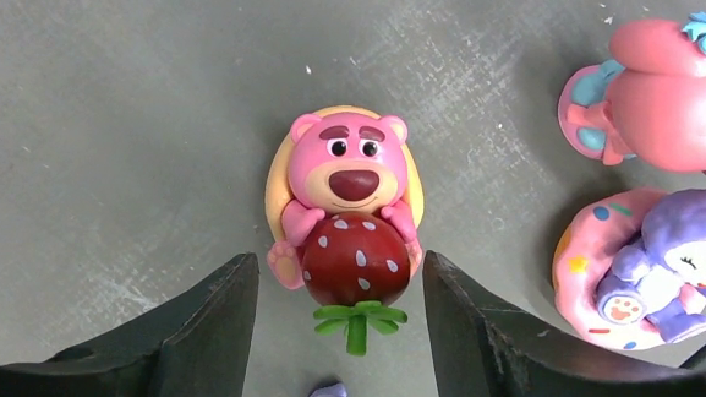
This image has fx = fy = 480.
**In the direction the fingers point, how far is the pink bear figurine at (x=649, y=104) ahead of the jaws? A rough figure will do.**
About 3 centimeters.

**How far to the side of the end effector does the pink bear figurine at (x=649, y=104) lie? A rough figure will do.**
Right 9 centimeters.

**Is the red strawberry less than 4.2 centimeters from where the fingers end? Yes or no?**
Yes.

